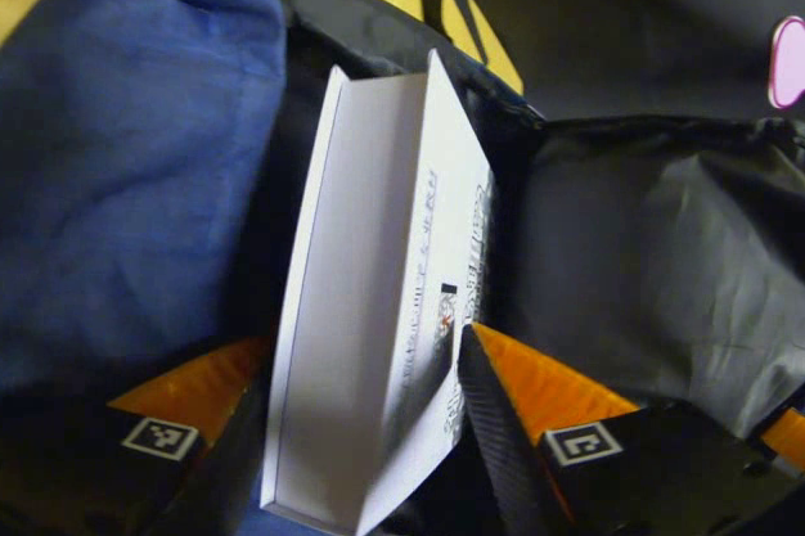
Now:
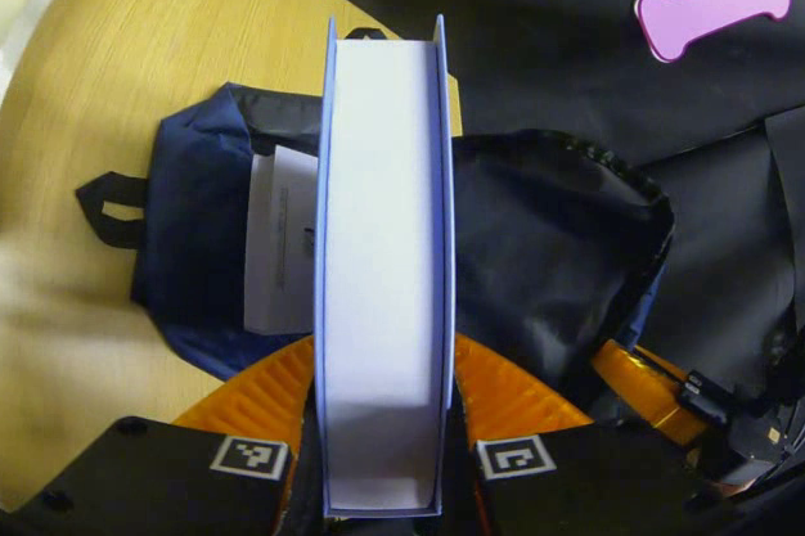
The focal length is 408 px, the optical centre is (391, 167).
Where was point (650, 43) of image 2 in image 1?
[771, 80]
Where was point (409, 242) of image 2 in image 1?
moved
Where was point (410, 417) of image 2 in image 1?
moved
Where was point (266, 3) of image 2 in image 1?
out of view
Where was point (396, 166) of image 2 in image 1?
moved
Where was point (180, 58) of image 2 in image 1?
out of view
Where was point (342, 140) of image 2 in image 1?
moved
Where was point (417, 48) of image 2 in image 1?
moved
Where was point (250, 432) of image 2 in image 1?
on the gripper
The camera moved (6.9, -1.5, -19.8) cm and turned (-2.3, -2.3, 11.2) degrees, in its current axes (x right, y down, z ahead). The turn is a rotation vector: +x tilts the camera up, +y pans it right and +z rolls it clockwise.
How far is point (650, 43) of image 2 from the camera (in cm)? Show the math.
Same point in image 1: (771, 80)
Lens distortion: too large to triangulate
Estimated depth ≈ 50.5 cm
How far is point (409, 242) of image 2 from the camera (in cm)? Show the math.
Same point in image 1: it moved, so can't triangulate
Estimated depth ≈ 11.5 cm
